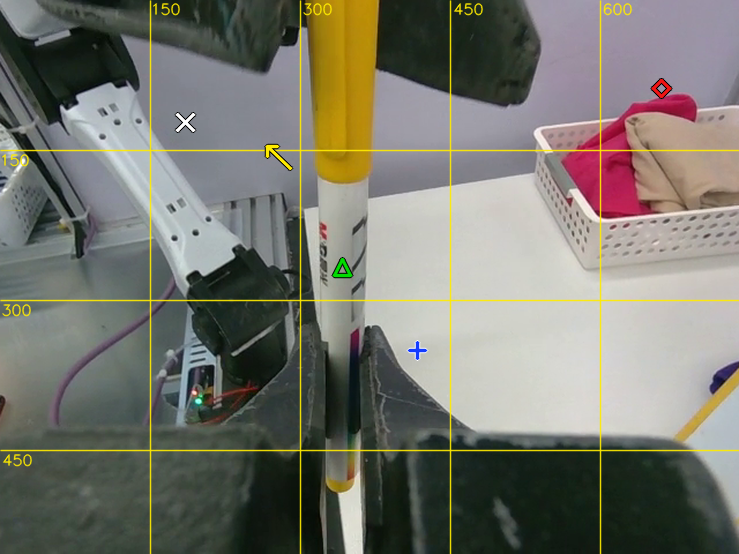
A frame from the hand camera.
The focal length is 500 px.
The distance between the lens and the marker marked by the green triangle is 9.9 cm.
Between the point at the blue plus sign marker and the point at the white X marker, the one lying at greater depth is the point at the white X marker.
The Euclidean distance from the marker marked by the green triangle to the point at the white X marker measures 64.9 cm.
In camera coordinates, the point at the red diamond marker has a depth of 76.0 cm.
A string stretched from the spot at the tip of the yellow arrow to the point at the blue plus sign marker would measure 37.2 cm.
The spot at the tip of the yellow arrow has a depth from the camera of 71.1 cm.
